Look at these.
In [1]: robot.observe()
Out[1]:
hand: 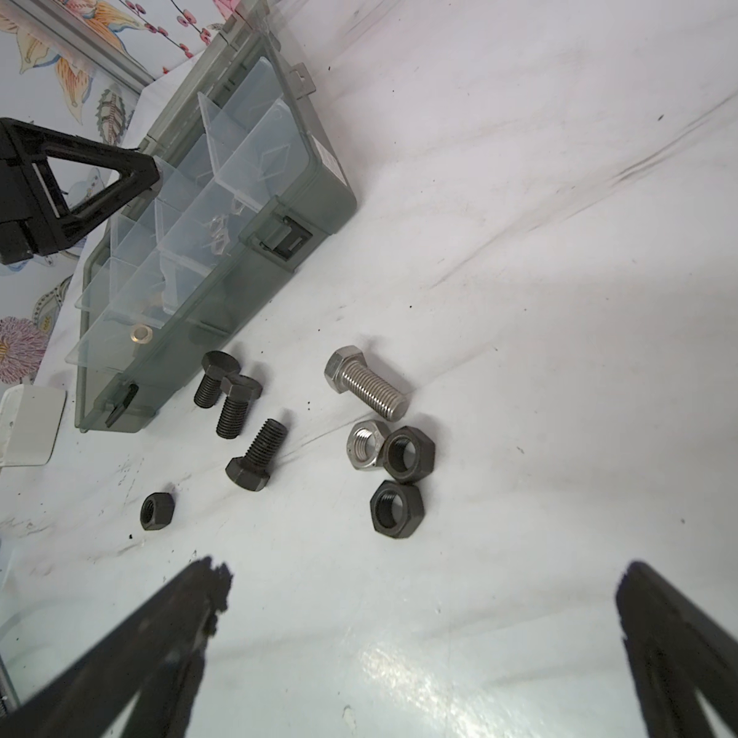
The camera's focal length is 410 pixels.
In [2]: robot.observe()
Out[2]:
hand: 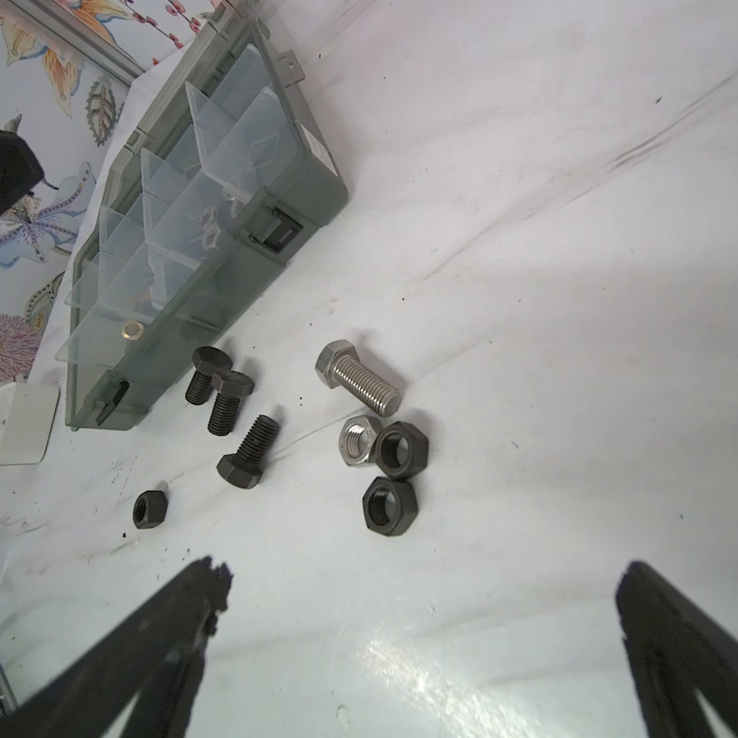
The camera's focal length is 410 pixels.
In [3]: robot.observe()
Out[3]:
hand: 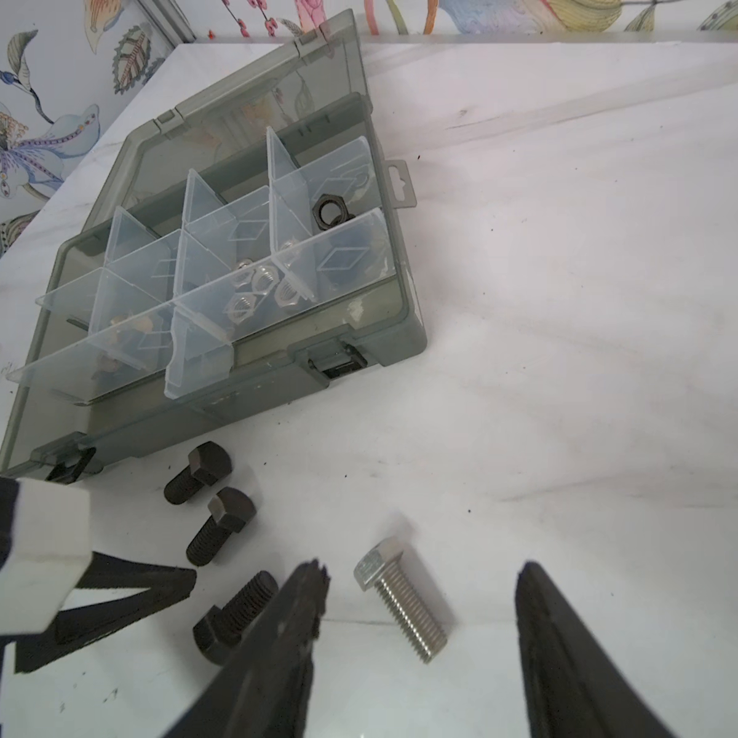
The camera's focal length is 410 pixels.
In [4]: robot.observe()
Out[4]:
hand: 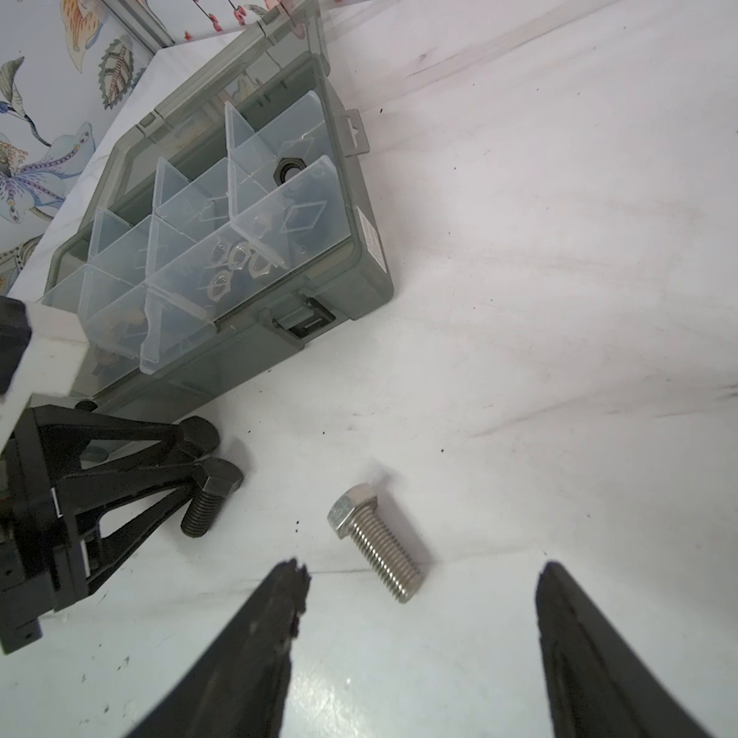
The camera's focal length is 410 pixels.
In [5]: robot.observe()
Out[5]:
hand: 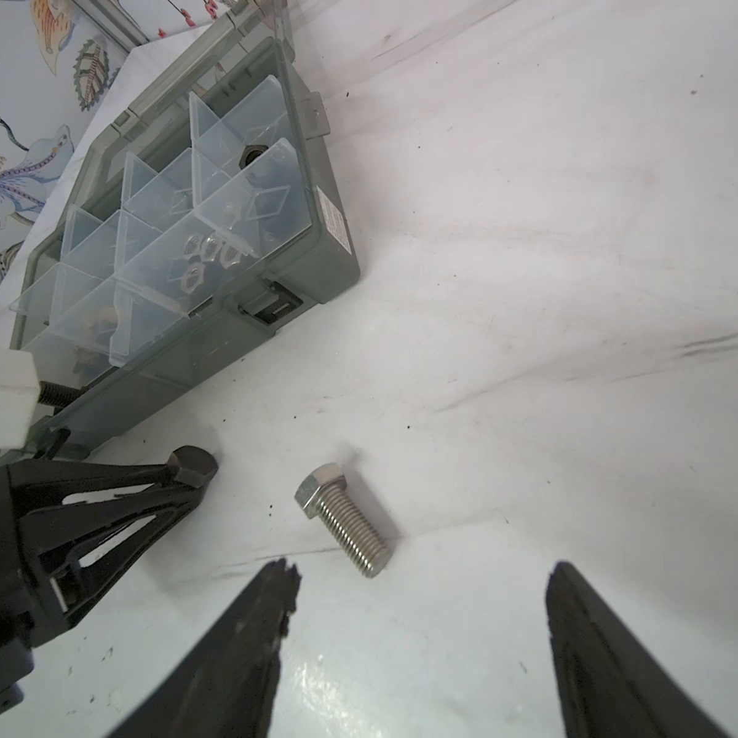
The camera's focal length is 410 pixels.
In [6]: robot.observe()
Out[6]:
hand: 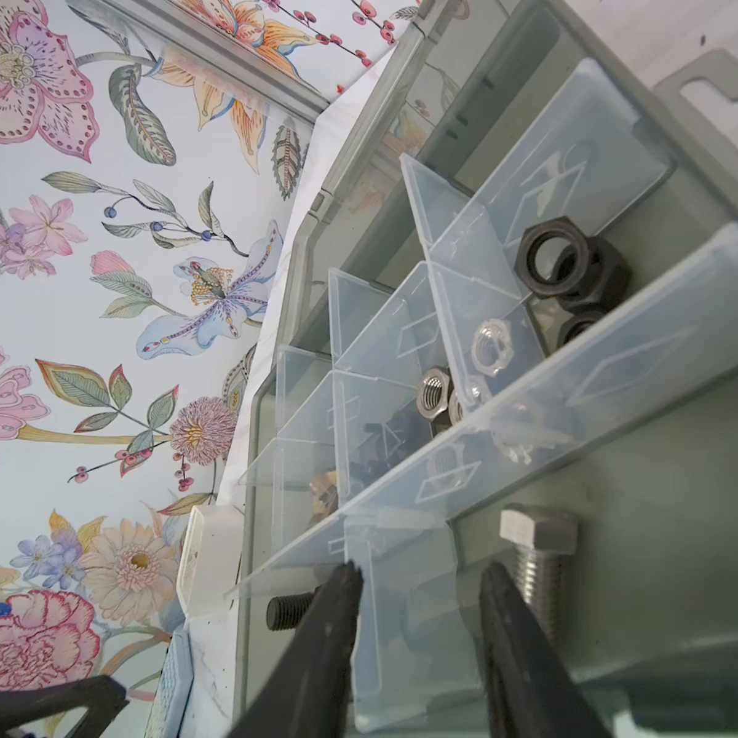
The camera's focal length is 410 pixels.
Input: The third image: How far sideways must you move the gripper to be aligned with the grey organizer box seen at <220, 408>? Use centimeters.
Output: 11.7 centimetres to the left
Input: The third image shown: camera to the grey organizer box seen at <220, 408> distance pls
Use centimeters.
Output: 25.9 centimetres
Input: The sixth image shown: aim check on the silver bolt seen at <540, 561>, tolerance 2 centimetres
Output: no
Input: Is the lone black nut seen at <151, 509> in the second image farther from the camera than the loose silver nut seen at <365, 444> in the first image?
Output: yes
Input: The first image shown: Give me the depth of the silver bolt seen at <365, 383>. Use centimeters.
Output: 22.6 centimetres
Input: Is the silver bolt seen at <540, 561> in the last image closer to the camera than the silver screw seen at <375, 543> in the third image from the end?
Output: yes
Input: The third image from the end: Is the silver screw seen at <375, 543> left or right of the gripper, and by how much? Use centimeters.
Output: 1.5 centimetres to the left
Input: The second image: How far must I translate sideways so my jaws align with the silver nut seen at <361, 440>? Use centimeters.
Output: 2.6 centimetres to the left
